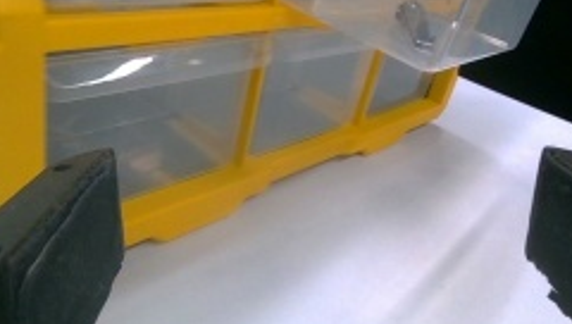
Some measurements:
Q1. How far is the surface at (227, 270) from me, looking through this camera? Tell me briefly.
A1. Looking through the camera, the surface at (227, 270) is about 26.5 cm away.

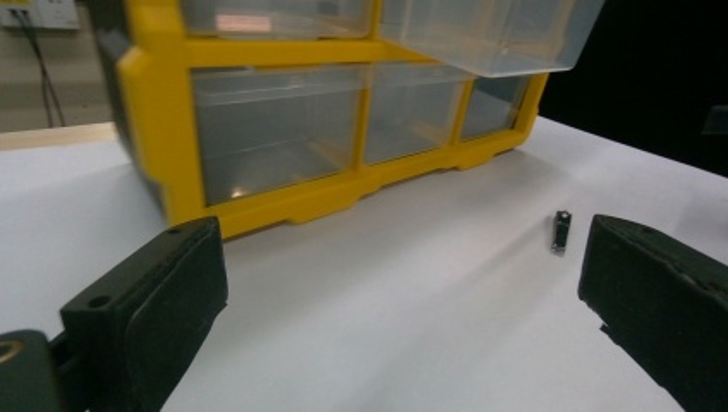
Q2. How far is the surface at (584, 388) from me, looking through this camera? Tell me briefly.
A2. Looking through the camera, the surface at (584, 388) is about 18.4 cm away.

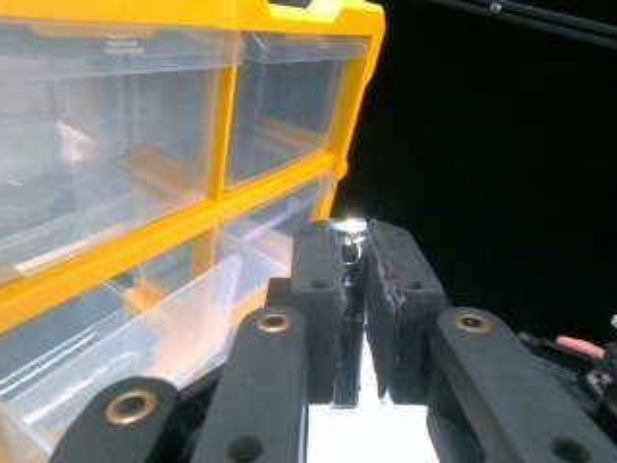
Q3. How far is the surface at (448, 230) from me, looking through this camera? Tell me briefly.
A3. Looking through the camera, the surface at (448, 230) is about 120.2 cm away.

